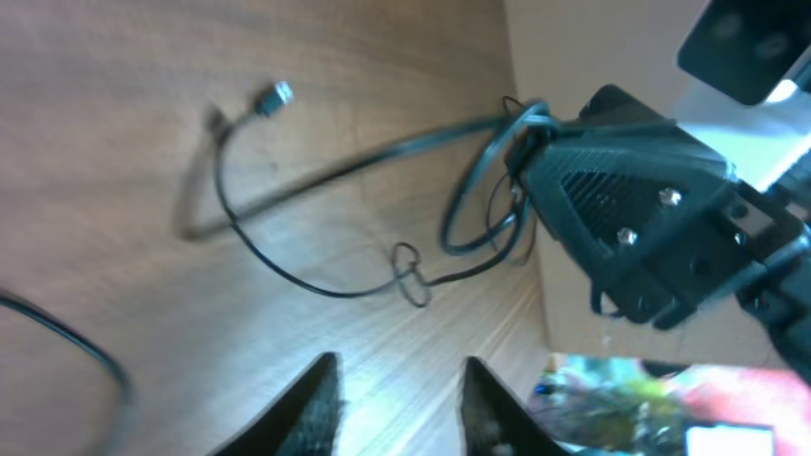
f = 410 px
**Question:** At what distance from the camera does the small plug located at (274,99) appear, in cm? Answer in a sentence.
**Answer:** The picture puts the small plug located at (274,99) at a depth of 30.0 centimetres.

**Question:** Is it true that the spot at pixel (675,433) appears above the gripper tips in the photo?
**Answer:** No.

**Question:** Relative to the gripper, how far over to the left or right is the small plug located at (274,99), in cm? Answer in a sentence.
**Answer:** The left-right offset of the small plug located at (274,99) with respect to the end effector is 9.7 centimetres to the left.

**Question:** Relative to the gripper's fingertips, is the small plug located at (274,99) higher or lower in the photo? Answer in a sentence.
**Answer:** The small plug located at (274,99) is higher in the photo.

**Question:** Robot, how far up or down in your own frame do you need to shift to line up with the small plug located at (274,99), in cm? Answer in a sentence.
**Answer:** Seen from the wrist camera, the small plug located at (274,99) sits off the gripper axis vertically, at 2.5 centimetres up.

